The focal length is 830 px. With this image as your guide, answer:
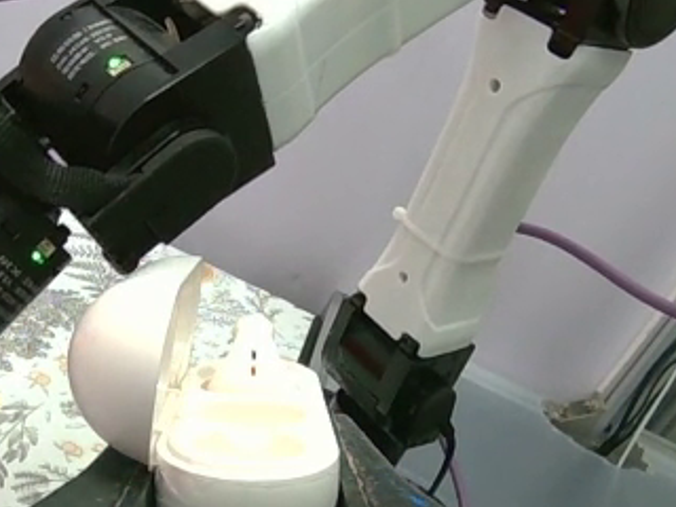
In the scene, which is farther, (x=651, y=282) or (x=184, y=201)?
(x=651, y=282)

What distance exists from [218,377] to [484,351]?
2.485ft

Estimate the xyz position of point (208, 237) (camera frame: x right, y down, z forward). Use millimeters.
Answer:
(-134, -16, 845)

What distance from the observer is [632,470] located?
2.688 feet

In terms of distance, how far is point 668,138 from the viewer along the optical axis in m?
0.764

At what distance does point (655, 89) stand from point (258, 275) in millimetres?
401

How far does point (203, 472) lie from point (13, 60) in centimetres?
78.9

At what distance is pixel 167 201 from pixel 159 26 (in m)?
0.064

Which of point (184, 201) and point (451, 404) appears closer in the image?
point (184, 201)

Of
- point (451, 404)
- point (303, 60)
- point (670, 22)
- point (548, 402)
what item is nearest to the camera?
point (303, 60)

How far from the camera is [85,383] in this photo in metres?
0.114

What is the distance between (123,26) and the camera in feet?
0.908

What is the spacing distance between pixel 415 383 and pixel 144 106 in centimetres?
29.8

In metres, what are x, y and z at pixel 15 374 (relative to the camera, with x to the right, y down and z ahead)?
(-0.216, 0.081, 0.534)

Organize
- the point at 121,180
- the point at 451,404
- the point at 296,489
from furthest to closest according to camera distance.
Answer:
the point at 451,404 → the point at 121,180 → the point at 296,489

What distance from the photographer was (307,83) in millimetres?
297

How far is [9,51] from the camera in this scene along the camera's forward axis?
0.797 metres

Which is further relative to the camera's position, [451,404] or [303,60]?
[451,404]

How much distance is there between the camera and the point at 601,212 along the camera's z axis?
79.5 centimetres

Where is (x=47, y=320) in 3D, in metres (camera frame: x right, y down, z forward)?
(-0.218, 0.050, 0.603)

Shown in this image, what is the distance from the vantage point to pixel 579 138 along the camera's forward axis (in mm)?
771

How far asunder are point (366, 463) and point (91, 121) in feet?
0.588

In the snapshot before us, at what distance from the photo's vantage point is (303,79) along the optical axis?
0.294 meters
